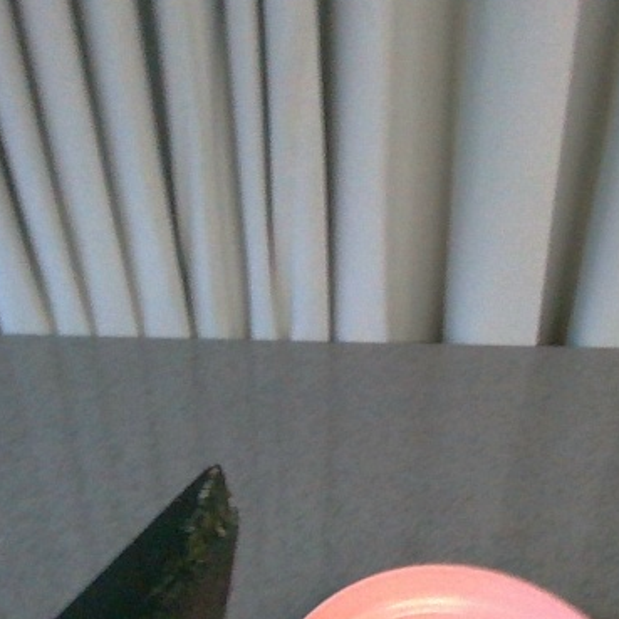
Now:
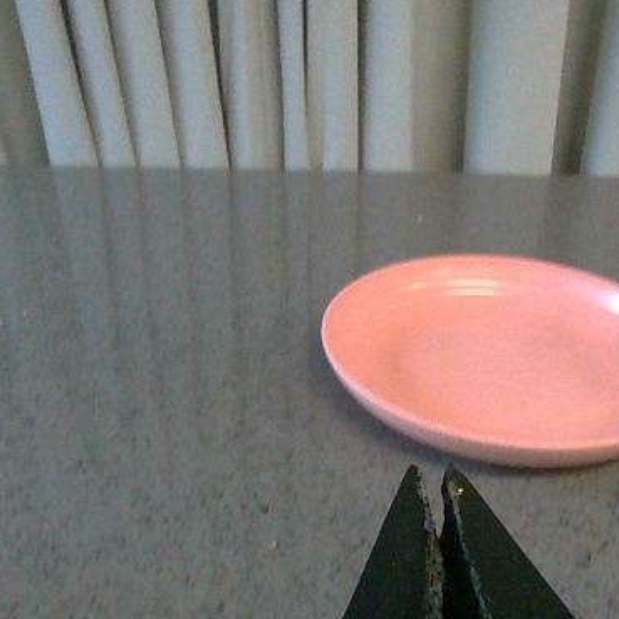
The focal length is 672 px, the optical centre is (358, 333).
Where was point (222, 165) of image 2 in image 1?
[182, 333]
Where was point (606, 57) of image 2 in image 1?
[598, 223]
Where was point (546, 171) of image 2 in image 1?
[531, 340]
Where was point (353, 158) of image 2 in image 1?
[323, 322]
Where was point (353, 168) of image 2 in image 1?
[323, 336]
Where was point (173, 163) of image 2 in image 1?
[130, 330]
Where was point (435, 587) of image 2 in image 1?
on the gripper
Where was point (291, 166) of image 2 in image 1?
[257, 335]
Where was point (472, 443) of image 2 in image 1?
out of view
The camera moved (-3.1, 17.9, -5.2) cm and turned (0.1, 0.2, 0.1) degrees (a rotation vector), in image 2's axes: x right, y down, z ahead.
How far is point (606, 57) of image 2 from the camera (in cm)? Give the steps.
Same point in image 1: (598, 223)
Lens distortion: small
Corrected for the turn = (598, 223) rotated by (-0.1, -0.2, -0.1) degrees = (595, 224)
Parallax in y = 224 − 57 = 167 px
Pixels from centre = 224 − 333 = -109 px
Depth = (focal length × move down − pixels from centre × move ahead) ÷ parallax = (672 × 17.9 − (-109) × (-5.2)) ÷ 167 = (12028.8 − 566.8) ÷ 167 = 11462 ÷ 167 = 68.6 cm
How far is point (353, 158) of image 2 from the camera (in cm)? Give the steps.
Same point in image 1: (323, 322)
Lens distortion: small
Corrected for the turn = (323, 322) rotated by (-0.1, -0.2, -0.1) degrees = (321, 323)
Parallax in y = 323 − 158 = 165 px
Pixels from centre = 323 − 333 = -10 px
Depth = (focal length × move down − pixels from centre × move ahead) ÷ parallax = (672 × 17.9 − (-10) × (-5.2)) ÷ 165 = (12028.8 − 52) ÷ 165 = 11976.8 ÷ 165 = 72.6 cm
